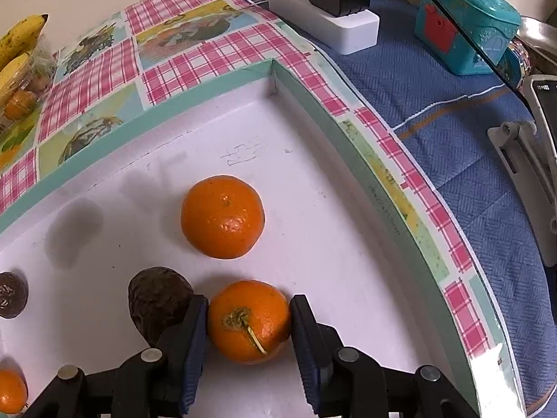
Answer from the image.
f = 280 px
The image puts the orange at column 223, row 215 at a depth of 4.7 in.
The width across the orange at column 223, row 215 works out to 1.5 in.
